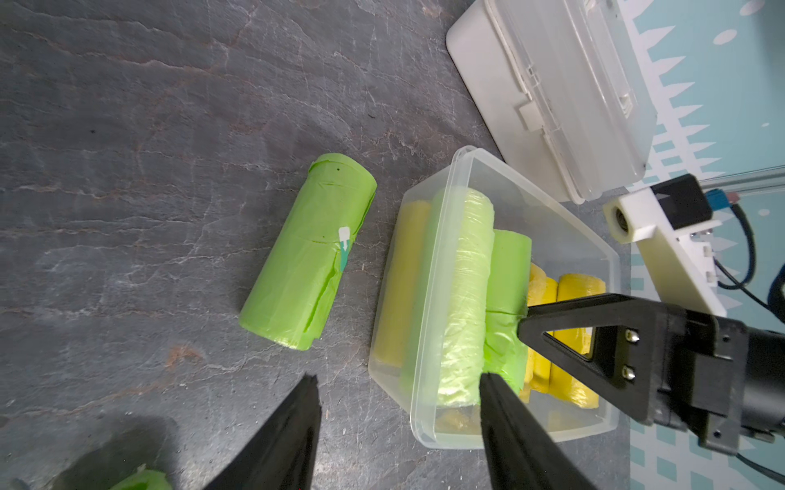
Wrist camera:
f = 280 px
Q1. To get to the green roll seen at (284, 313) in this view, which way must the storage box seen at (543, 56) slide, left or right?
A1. Left.

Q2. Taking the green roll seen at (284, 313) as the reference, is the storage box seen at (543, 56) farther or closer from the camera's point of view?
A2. Farther.

